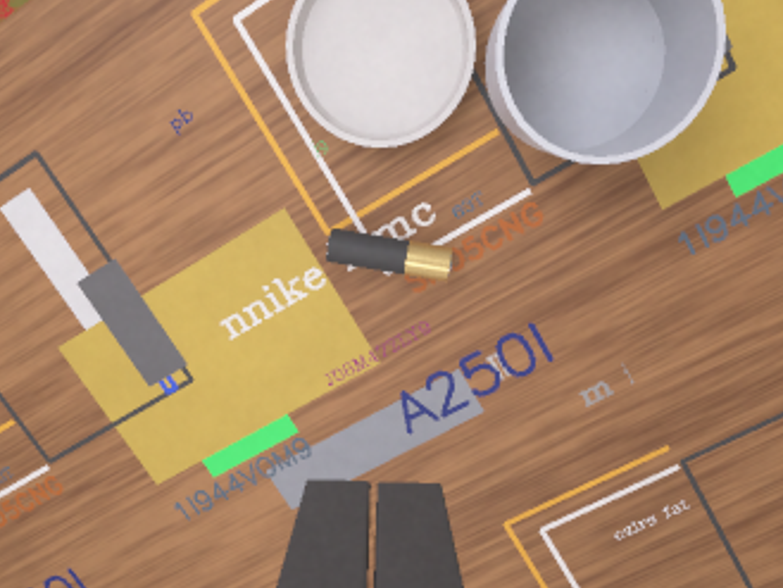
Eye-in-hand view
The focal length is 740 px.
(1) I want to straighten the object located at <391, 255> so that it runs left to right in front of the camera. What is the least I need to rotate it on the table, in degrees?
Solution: 9°
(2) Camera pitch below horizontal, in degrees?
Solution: 76°
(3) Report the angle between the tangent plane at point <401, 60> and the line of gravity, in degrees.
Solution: 90°
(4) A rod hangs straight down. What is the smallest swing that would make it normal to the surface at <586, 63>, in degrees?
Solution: 0°
